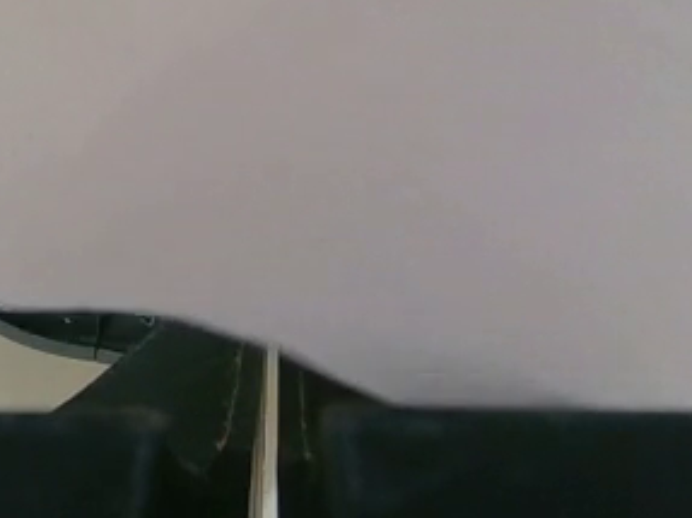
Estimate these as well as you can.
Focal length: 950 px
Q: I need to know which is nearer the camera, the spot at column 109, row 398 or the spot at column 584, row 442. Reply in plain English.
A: Of the spot at column 109, row 398 and the spot at column 584, row 442, the one in front from the camera's view is the spot at column 584, row 442.
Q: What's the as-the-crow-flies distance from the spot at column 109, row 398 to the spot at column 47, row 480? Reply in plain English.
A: The distance from the spot at column 109, row 398 to the spot at column 47, row 480 is 1.9 inches.
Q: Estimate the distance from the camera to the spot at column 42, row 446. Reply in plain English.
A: Looking through the camera, the spot at column 42, row 446 is about 1.4 inches away.
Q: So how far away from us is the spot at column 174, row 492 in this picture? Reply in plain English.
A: The camera sees the spot at column 174, row 492 at a depth of 1.8 inches.
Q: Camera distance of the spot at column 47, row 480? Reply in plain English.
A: The camera is separated from the spot at column 47, row 480 by 1.3 inches.
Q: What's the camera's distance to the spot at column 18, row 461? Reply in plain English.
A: In this image, the depth of the spot at column 18, row 461 is roughly 1.3 inches.
